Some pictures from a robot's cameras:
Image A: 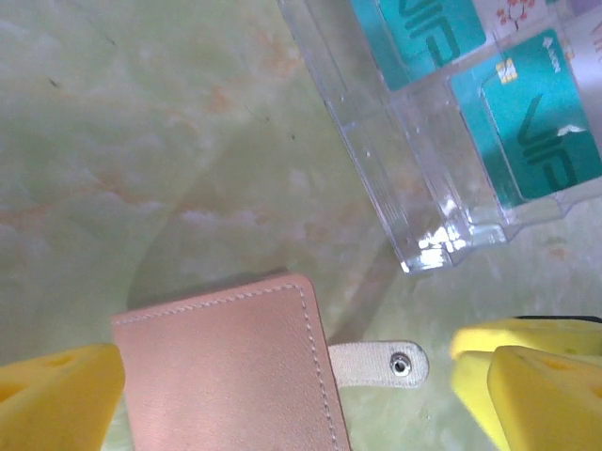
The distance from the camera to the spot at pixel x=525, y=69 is 19.9 centimeters.
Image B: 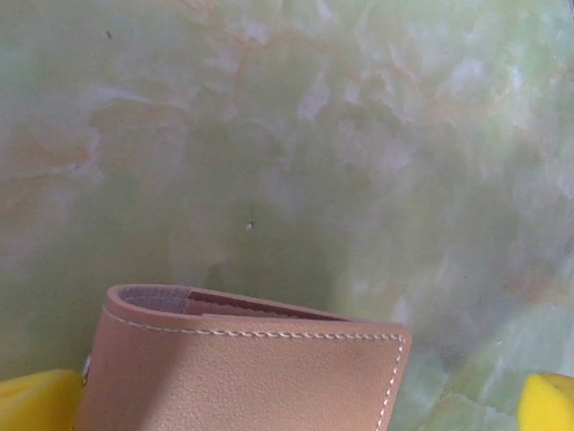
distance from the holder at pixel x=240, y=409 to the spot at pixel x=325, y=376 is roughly 2.2 centimeters
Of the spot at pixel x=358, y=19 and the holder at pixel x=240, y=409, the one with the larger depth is the spot at pixel x=358, y=19.
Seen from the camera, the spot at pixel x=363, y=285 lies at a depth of 14.6 centimeters.
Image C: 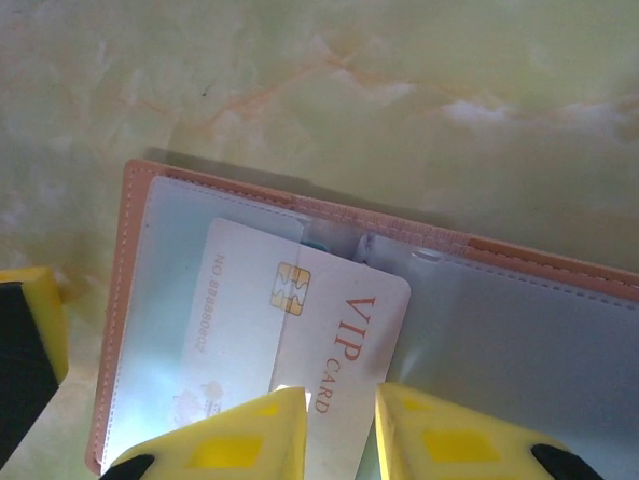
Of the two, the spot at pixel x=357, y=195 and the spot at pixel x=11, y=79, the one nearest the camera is the spot at pixel x=357, y=195.
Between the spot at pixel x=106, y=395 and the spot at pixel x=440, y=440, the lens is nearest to the spot at pixel x=440, y=440.
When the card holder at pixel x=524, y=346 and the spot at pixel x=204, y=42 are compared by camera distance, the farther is the spot at pixel x=204, y=42.
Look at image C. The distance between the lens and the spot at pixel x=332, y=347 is 10.4 centimeters.
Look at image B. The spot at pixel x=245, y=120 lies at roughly 11.2 centimeters from the camera.
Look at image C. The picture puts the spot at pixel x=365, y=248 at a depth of 10.1 centimeters.
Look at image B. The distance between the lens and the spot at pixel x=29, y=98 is 8.5 centimeters.
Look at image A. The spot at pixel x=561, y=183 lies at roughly 21.0 centimeters from the camera.
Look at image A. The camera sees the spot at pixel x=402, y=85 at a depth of 21.0 centimeters.
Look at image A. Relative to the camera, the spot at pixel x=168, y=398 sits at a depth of 12.5 centimeters.
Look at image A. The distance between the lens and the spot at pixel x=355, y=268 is 20.8 centimeters.
